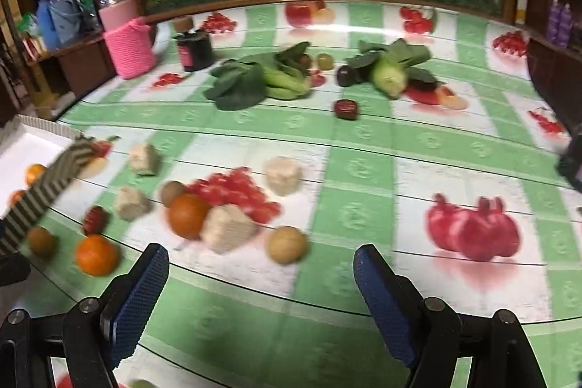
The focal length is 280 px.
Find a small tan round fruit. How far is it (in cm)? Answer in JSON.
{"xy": [286, 243], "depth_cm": 15.6}
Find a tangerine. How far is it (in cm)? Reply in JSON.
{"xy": [95, 256], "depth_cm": 16.2}
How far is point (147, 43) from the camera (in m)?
0.443
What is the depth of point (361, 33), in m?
0.414
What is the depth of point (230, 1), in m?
1.069
